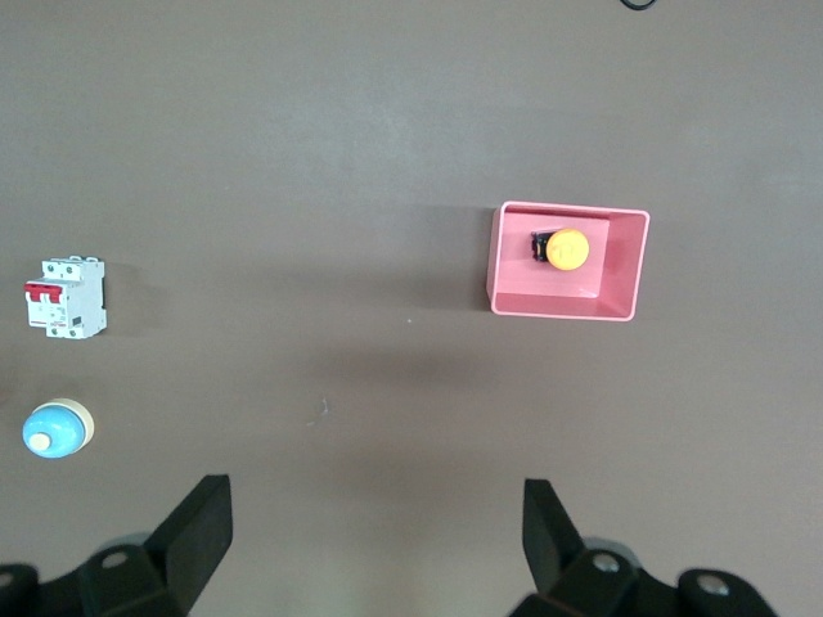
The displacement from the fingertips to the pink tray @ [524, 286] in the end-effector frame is 0.14 m right, 0.04 m up and 0.39 m forward.
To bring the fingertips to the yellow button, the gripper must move 0.16 m right, 0.08 m up and 0.31 m forward.
